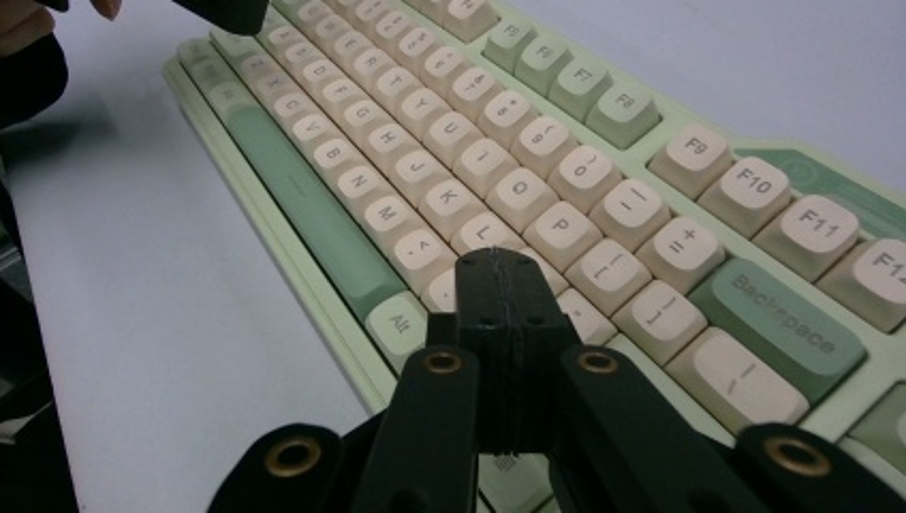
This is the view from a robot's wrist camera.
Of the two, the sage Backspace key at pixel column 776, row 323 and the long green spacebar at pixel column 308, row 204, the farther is the long green spacebar.
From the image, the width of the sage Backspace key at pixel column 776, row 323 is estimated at 0.018 m.
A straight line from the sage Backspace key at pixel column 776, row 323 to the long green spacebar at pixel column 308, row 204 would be 0.145 m long.
